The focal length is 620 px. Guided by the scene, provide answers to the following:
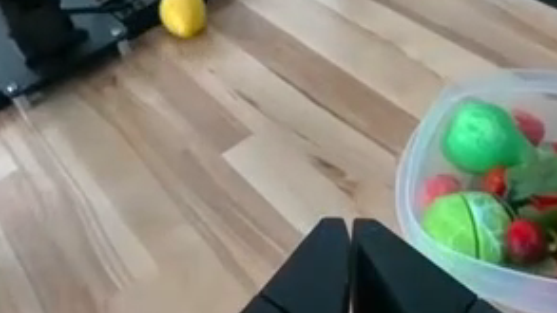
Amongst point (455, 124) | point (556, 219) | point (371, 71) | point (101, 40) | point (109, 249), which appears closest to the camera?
point (556, 219)

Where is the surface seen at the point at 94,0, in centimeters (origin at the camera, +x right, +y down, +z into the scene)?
(-18.5, -15.7, 62.4)

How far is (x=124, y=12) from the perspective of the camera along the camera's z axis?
634 mm

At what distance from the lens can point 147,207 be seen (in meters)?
0.47

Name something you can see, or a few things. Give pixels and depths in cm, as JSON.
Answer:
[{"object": "table", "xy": [303, 183], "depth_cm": 46.2}]

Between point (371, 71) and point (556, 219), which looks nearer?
point (556, 219)

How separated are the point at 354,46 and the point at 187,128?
170 millimetres

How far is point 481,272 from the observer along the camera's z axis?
1.070 feet

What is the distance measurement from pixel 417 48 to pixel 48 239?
347mm

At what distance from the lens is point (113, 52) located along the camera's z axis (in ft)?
2.03

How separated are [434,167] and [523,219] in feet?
0.25

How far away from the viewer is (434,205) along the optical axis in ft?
1.22

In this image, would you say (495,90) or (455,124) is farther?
(495,90)

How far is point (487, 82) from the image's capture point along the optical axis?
46.9 centimetres

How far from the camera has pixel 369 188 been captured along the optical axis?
1.458 feet

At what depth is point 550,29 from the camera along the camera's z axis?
530mm

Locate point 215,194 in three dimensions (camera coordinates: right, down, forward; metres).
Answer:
(-0.047, 0.029, 0.470)

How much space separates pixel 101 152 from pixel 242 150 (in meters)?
0.12
